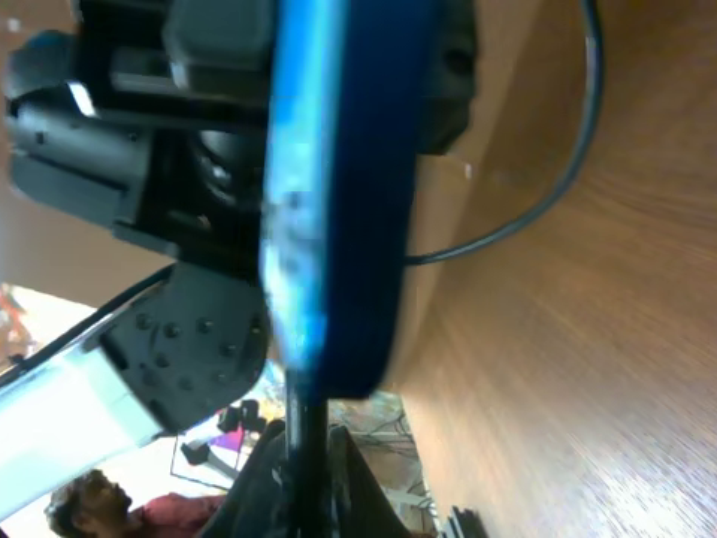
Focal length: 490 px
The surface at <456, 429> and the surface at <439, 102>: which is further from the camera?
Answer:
surface at <456, 429>
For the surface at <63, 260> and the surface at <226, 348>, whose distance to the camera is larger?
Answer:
surface at <63, 260>
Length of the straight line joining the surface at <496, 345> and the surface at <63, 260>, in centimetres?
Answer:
67.9
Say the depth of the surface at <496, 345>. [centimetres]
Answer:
56.1
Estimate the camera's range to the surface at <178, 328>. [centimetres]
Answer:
19.2
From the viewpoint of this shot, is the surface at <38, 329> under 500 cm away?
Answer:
Yes
